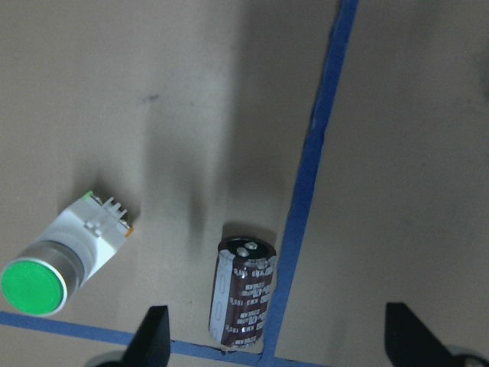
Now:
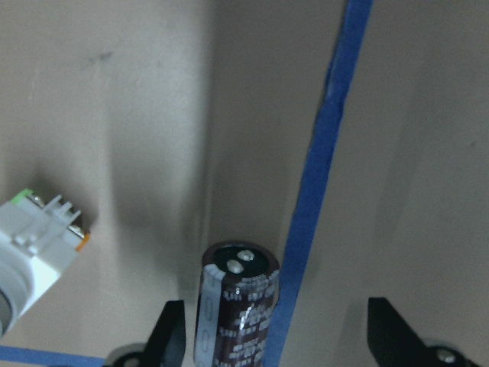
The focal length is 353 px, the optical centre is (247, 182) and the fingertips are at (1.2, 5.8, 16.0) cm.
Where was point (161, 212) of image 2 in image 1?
[187, 213]
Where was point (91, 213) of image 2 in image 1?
[134, 212]
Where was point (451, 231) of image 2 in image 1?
[412, 231]
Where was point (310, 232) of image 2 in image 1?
[301, 230]
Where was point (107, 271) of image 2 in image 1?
[143, 258]
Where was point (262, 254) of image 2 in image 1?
[263, 245]
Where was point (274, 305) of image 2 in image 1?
[273, 288]
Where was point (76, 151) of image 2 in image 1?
[127, 165]
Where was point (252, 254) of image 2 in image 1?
[256, 245]
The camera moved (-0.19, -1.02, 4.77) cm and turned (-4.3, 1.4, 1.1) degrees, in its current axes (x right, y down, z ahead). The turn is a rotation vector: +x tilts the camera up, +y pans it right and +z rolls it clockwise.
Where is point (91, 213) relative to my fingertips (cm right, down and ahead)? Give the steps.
Match in image 1: (134, 212)
Lens distortion: small
Corrected for the turn = (134, 212) rotated by (4.3, -1.4, -1.1) degrees = (125, 188)
Disparity in x = 125 - 91 = 34 px
Pixels from centre = 125 - 247 = -122 px
Depth = (focal length × move right - pixels from centre × move ahead) / disparity = (353 × (-0.19) - (-122) × 4.77) / 34 = (-67.07 - (-581.94)) / 34 = 514.87 / 34 = 15.1 cm
Right of the camera = (x - centre x) × depth / focal length = (91 - 247) × 15.1 / 353 = -6.7 cm
Down from the camera = (y - centre y) × depth / focal length = (213 - 182) × 15.1 / 353 = 1.3 cm
Offset = (right, down, depth) - fingertips = (-6.7, 1.3, 15.1) - (1.2, 5.8, 16.0) = (-7.9, -4.5, -0.9) cm
If I closed now, would that point be between the fingertips? no
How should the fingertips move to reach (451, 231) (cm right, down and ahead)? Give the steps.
Match in image 1: (412, 231)
Lens distortion: small
Corrected for the turn = (412, 231) rotated by (4.3, -1.4, -1.1) degrees = (401, 201)
Disparity in x = 401 - 451 = -50 px
Pixels from centre = 401 - 247 = 154 px
Depth = (focal length × move right - pixels from centre × move ahead) / disparity = (353 × (-0.19) - 154 × 4.77) / (-50) = (-67.07 - 734.58) / (-50) = -801.65 / (-50) = 16.0 cm
Right of the camera = (x - centre x) × depth / focal length = (451 - 247) × 16.0 / 353 = 9.2 cm
Down from the camera = (y - centre y) × depth / focal length = (231 - 182) × 16.0 / 353 = 2.2 cm
Offset = (right, down, depth) - fingertips = (9.2, 2.2, 16.0) - (1.2, 5.8, 16.0) = (8.0, -3.6, 0.0) cm
If I closed now, would that point be between the fingertips? no
